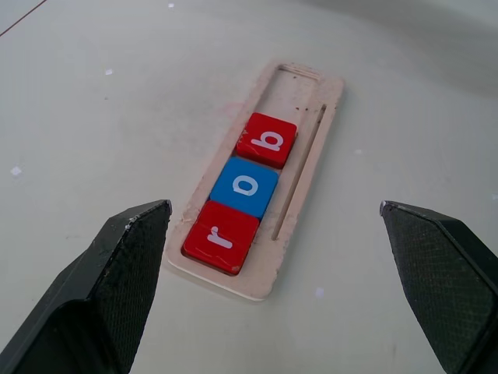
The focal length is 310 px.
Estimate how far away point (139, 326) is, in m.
0.075
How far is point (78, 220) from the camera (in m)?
0.174
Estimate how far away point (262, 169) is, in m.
0.183
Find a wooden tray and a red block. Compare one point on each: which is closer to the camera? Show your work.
Wooden tray: pixel (291, 93), depth ≈ 22.5 cm
Red block: pixel (265, 143), depth ≈ 19.2 cm
Compare the depths: 19.2 < 22.5
Closer: red block
